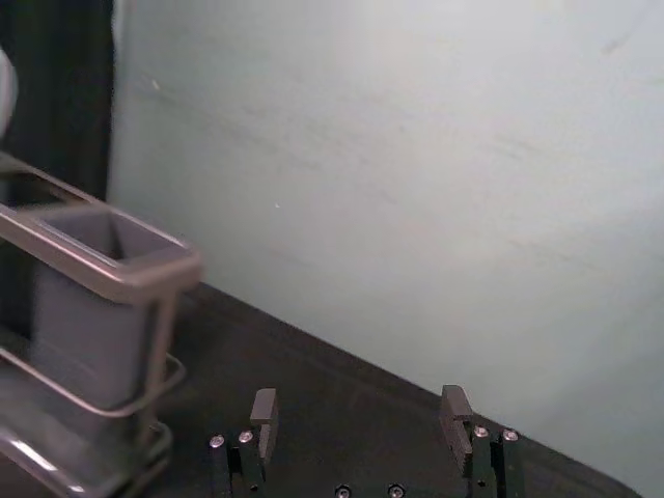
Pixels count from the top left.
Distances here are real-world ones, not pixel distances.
**Question:** Straight-line distance, the spot at pixel (635, 52) to the spot at pixel (644, 180)? Use a full sentence.
**Answer:** As the crow flies, the spot at pixel (635, 52) to the spot at pixel (644, 180) is 18.1 cm.

**Question:** Guess how far the spot at pixel (647, 331) is from the lens. Use a full sentence.
**Answer:** The depth of the spot at pixel (647, 331) is 65.0 cm.

**Question:** Less than 40 cm from the camera: is that where the spot at pixel (585, 259) is? (Y/N)
**Answer:** N

**Question:** What's the camera's distance to the spot at pixel (271, 35)? Use a full sentence.
**Answer:** The depth of the spot at pixel (271, 35) is 72.8 cm.

